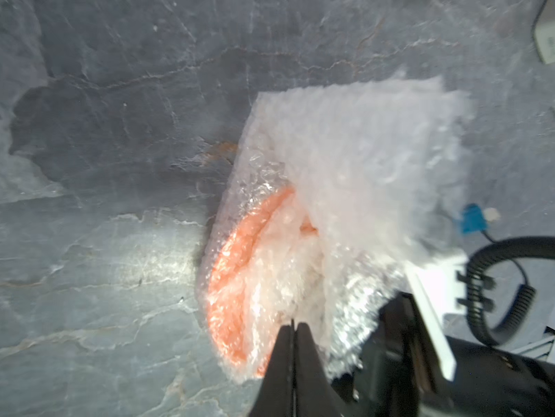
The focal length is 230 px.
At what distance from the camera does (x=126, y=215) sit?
139 millimetres

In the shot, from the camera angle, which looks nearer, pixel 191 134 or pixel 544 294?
pixel 191 134

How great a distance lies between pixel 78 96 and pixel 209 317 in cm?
13.5

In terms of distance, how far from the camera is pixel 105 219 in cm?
13.6

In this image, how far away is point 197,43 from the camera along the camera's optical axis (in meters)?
0.13

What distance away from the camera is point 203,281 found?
16.5 cm

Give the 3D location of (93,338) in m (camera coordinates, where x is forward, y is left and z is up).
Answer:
(0.148, 0.112, -0.074)

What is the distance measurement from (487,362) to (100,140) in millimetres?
238

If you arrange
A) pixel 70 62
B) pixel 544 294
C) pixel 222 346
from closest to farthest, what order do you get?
pixel 70 62, pixel 222 346, pixel 544 294

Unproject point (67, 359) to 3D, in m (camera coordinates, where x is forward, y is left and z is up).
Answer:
(0.145, 0.126, -0.084)

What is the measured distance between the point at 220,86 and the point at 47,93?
8.3cm

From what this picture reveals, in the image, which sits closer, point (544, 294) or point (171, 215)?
point (171, 215)

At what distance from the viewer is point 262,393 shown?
63 millimetres

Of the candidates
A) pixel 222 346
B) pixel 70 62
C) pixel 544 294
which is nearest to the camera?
pixel 70 62

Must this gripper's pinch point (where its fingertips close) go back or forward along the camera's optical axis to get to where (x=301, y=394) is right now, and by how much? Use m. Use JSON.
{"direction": "back", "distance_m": 0.033}

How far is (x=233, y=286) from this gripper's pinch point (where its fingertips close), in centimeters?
6.4

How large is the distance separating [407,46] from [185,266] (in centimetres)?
23.2

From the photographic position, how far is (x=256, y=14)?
14.0 centimetres

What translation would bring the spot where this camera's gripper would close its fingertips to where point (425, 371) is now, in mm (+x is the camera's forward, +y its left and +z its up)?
(26, -75, -32)

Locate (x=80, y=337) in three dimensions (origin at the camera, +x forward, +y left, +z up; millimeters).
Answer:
(145, 118, -72)

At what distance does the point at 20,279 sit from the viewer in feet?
0.42

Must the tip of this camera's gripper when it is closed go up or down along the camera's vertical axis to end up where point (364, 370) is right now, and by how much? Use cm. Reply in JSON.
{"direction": "down", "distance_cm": 3.8}

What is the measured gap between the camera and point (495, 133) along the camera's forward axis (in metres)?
0.25

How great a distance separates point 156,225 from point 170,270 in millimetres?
30

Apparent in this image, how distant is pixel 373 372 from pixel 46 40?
0.752 ft

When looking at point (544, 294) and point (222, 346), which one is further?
point (544, 294)

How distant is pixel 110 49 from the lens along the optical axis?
121 millimetres
